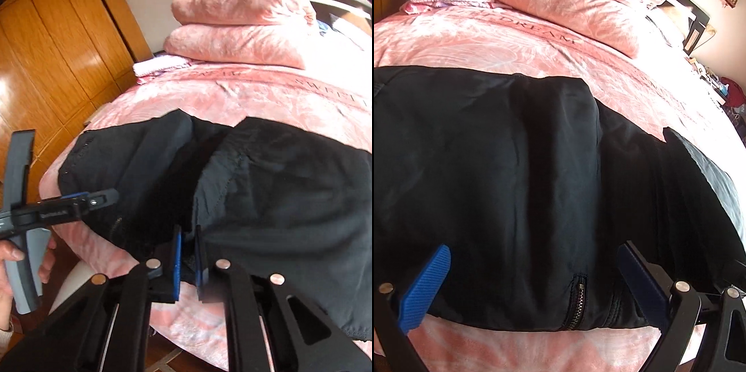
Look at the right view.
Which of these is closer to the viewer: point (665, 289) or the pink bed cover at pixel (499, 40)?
Point (665, 289)

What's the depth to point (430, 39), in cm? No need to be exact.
About 26 cm

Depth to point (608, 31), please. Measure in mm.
About 480 mm

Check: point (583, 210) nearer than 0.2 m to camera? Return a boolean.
True

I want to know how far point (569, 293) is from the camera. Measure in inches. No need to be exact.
About 5 in

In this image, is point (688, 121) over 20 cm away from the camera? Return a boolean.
True

